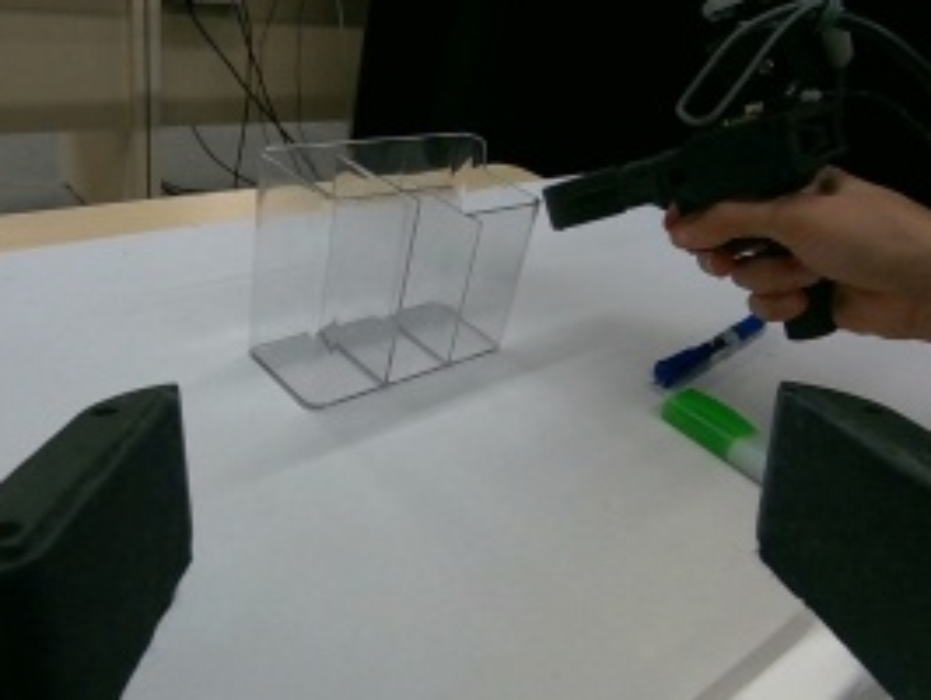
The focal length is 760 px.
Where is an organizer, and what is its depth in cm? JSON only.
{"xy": [393, 222], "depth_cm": 31.0}
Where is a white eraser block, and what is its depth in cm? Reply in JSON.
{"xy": [810, 694], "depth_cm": 22.8}
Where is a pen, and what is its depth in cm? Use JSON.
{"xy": [680, 365], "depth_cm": 41.4}
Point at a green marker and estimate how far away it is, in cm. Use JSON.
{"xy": [691, 411], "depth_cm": 37.2}
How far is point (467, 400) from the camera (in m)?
0.370
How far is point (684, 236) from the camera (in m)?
0.367
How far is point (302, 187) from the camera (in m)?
0.311
